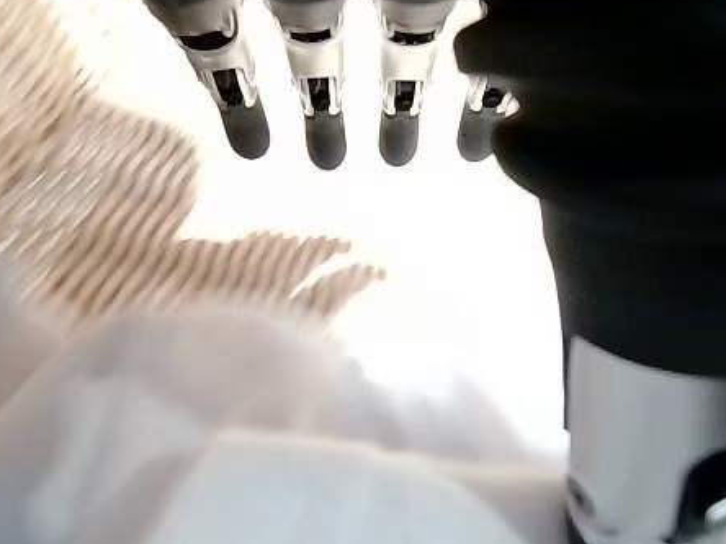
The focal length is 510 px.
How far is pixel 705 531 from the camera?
0.269ft

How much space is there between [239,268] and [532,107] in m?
0.17

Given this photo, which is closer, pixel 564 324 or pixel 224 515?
pixel 564 324

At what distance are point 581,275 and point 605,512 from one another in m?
0.04

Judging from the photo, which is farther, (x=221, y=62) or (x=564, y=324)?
(x=221, y=62)

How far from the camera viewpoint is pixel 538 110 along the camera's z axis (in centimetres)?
6.3

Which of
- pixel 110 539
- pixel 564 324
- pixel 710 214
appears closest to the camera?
pixel 710 214

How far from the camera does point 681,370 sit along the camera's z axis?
0.226 ft

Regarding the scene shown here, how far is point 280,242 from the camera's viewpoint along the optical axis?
0.22 meters

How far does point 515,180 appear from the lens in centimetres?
7.0

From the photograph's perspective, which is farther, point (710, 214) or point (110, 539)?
point (110, 539)

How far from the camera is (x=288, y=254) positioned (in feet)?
0.71

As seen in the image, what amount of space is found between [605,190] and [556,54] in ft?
0.05

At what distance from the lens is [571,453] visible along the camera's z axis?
0.09 meters

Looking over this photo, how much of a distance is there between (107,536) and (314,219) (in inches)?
5.85

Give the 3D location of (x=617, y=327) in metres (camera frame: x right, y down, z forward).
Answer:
(0.034, 0.008, 0.070)

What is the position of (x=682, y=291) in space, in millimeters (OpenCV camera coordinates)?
(38, 2, 63)

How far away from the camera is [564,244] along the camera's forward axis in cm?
6.9

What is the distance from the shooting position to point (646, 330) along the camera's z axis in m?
0.07

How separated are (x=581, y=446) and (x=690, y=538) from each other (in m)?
0.02

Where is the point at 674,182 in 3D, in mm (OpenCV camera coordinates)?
(32, -9, 56)

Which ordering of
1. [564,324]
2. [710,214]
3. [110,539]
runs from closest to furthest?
[710,214], [564,324], [110,539]

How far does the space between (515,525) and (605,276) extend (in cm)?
6.9
